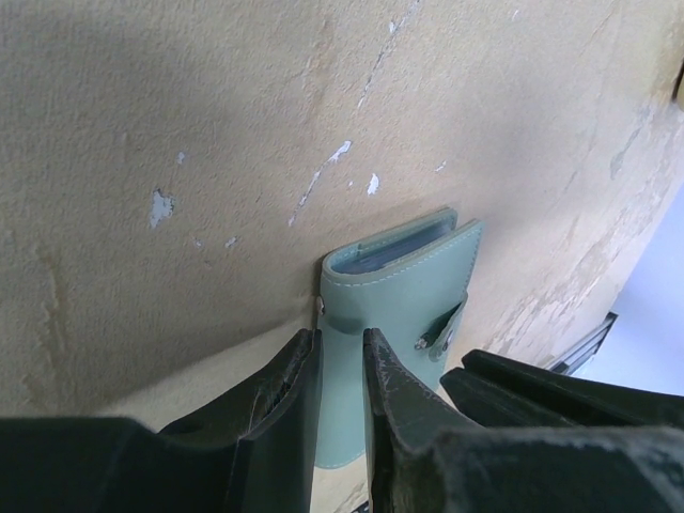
Looking at this photo, is the spot at pixel [333, 386] or the spot at pixel [126, 266] farther from where the picture was taken?
A. the spot at pixel [333, 386] B. the spot at pixel [126, 266]
=> A
If I'm looking through this camera, how far away is the spot at pixel [92, 33]?
A. 1.4 in B. 2.1 in C. 3.2 in D. 0.9 in
=> C
Give me the range from the camera to the spot at pixel [366, 292].
A. 5.9 in B. 3.7 in
=> A
Looking at this photo, what's the depth of the spot at pixel [675, 164]?
A. 112.0 in B. 19.1 in C. 62.2 in D. 34.5 in
=> B
How far is the spot at pixel [633, 231] from where the picture was taken?
A. 19.9 in B. 43.0 in
=> A
